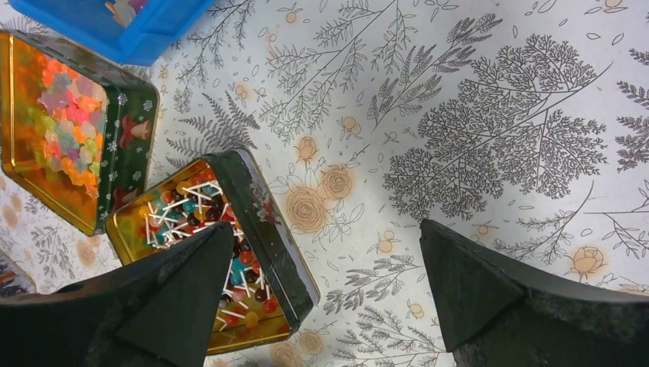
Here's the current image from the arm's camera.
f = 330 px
1. What about the tin at (79, 107), within 10in of the jaw tips?
no
